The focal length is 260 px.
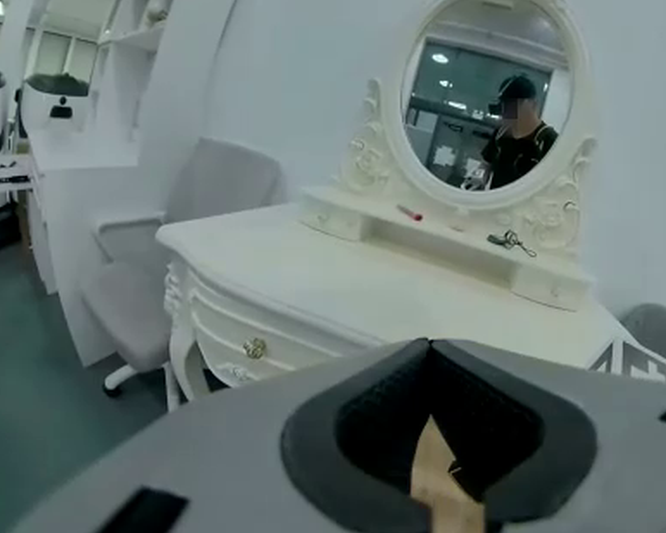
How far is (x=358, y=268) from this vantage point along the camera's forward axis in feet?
1.713

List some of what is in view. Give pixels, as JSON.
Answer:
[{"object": "oval mirror", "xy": [490, 114]}]

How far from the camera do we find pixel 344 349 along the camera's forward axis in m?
0.372

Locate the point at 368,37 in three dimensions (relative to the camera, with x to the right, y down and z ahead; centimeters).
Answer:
(5.5, -65.8, 58.3)

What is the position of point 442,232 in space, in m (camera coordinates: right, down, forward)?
(0.241, -0.073, 0.543)

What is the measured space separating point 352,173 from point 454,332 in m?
0.502

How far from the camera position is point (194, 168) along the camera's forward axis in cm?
98.9

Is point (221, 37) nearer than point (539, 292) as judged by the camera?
No

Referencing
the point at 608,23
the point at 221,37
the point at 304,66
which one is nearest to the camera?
the point at 608,23

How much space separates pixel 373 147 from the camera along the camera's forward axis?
644mm

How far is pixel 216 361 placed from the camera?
20.07 inches

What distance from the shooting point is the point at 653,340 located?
0.375m

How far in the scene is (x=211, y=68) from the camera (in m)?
0.914

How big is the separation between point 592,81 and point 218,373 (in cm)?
108.7

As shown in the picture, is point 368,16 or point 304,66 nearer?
point 368,16

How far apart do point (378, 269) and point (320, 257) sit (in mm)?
119

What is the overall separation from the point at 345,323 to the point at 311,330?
5.1 cm

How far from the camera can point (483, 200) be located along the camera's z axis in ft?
1.802
